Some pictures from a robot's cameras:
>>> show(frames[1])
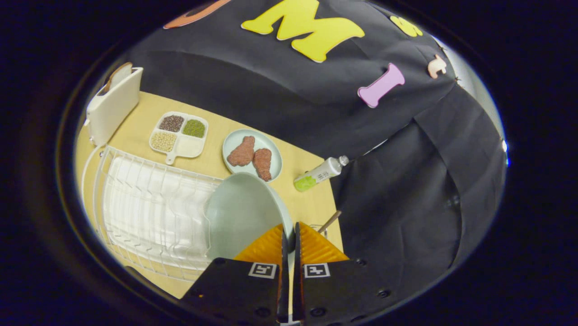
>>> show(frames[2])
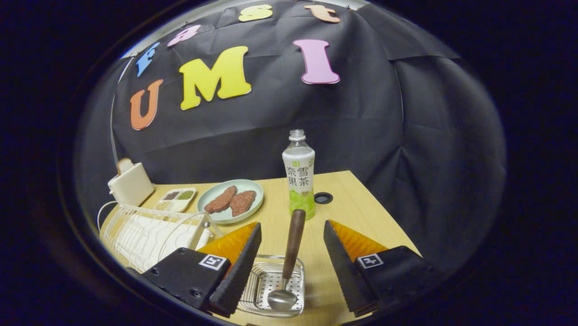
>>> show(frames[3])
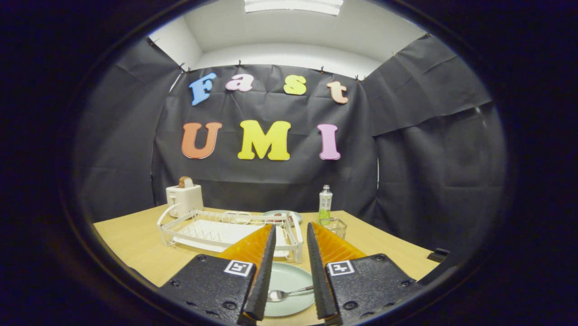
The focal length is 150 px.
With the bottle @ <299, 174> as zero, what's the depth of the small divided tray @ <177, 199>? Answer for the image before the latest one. The offset in depth of the small divided tray @ <177, 199> relative to the bottle @ <299, 174> is 4.8 inches.
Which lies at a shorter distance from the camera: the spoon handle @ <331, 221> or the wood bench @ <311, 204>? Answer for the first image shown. Out of the spoon handle @ <331, 221> and the wood bench @ <311, 204>, closest to the camera is the spoon handle.
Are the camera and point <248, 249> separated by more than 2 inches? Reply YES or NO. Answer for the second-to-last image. YES
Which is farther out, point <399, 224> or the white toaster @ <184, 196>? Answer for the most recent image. Of point <399, 224> and the white toaster @ <184, 196>, the one with the larger depth is point <399, 224>.
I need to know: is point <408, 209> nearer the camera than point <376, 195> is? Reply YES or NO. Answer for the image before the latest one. YES
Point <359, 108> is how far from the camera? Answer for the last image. The distance from the camera to point <359, 108> is 42.8 inches.
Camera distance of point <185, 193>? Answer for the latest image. The z-distance from the camera to point <185, 193> is 19.9 inches.
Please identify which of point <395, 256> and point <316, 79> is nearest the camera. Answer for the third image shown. Of point <395, 256> and point <316, 79>, the lower depth value goes to point <395, 256>.
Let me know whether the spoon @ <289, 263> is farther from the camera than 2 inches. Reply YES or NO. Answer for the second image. YES
